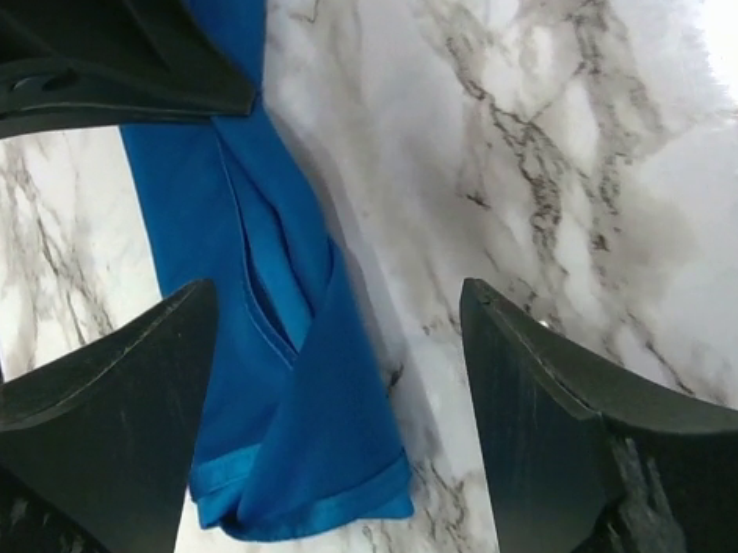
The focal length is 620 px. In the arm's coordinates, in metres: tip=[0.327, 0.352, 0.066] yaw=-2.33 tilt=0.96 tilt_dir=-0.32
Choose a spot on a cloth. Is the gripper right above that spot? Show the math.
Cloth: pixel (300, 456)
Where the gripper would land: (424, 271)
Error right in the image ≈ -0.030 m
Error up in the image ≈ -0.055 m
Image right, in the arm's axes = (cos(yaw), sin(yaw)) = (cos(-2.33), sin(-2.33)) = (-0.688, -0.725)
Image up, in the arm's axes = (-sin(yaw), cos(yaw)) = (0.725, -0.688)
Move = error right × image right + error up × image up = -0.030 × (-0.688, -0.725) + (-0.055) × (0.725, -0.688) = (-0.019, 0.060) m
Target = tip + move = (0.327, 0.352) + (-0.019, 0.060) = (0.308, 0.412) m
Length of the move = √((-0.019)² + 0.060²) = 0.063 m
Lined up (within 0.02 m)? 0.063 ≥ 0.02, so no
